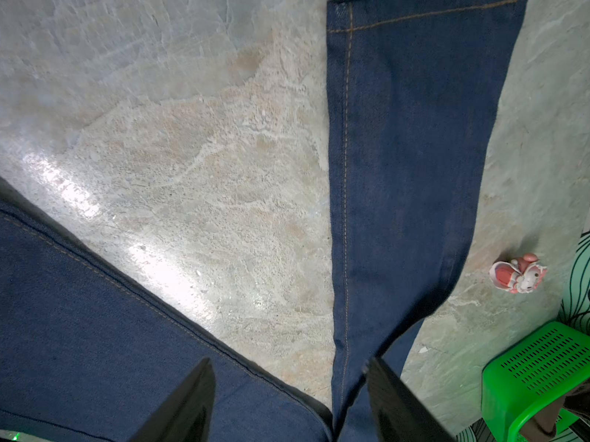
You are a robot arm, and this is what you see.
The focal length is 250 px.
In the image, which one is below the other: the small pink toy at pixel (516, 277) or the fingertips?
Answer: the fingertips
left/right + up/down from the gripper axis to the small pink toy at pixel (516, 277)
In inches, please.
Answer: 12.0 right / 4.6 down
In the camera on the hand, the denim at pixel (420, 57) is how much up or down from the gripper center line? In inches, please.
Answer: 4.4 up
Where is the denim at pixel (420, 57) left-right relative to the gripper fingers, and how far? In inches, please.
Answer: 3.9 right
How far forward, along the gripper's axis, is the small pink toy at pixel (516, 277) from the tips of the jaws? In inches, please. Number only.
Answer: 8.0
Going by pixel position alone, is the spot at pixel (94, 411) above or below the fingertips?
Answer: below
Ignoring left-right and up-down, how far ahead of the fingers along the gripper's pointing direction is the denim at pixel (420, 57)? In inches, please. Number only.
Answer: 6.1
